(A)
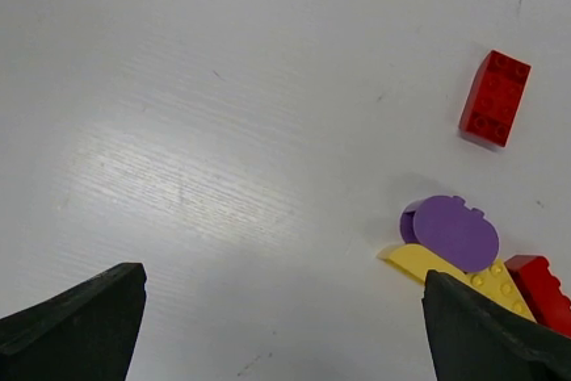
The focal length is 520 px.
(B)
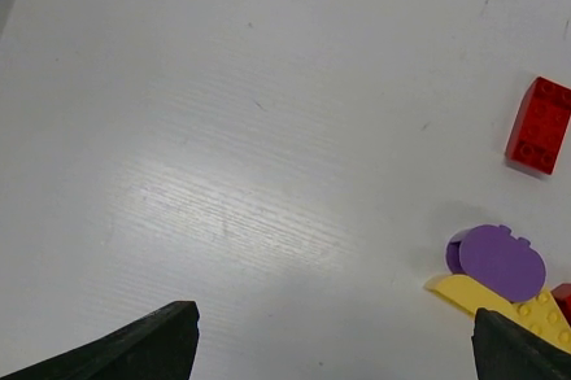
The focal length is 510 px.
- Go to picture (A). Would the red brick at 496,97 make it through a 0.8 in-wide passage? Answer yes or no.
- No.
